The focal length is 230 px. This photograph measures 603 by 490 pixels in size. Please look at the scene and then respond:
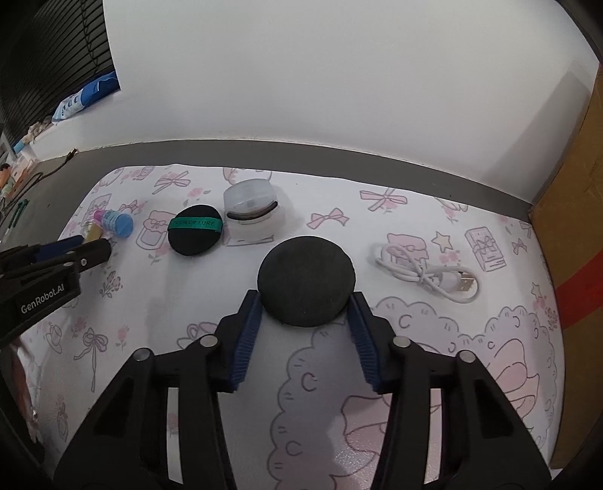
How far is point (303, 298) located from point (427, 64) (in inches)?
7.87

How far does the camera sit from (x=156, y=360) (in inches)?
2.56

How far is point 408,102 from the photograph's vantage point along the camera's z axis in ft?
0.538

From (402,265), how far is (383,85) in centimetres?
14.9

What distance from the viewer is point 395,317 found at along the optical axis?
0.123 meters

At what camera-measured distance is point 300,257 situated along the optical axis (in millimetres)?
120

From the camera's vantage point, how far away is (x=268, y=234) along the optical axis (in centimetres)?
15.1

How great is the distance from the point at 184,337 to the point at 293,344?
0.209 ft

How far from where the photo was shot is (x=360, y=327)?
0.309ft

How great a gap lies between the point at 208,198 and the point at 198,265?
63 millimetres

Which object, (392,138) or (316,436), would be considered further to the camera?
(392,138)

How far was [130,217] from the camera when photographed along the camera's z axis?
15.2cm

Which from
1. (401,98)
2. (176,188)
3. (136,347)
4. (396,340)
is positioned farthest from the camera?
(176,188)

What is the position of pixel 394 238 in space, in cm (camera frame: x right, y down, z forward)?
(6.5, 0.0, 15.6)

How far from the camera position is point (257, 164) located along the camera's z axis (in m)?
0.203

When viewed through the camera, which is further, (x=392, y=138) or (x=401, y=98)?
(x=392, y=138)

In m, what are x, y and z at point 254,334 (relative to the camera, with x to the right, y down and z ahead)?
(-0.023, 0.045, 0.102)
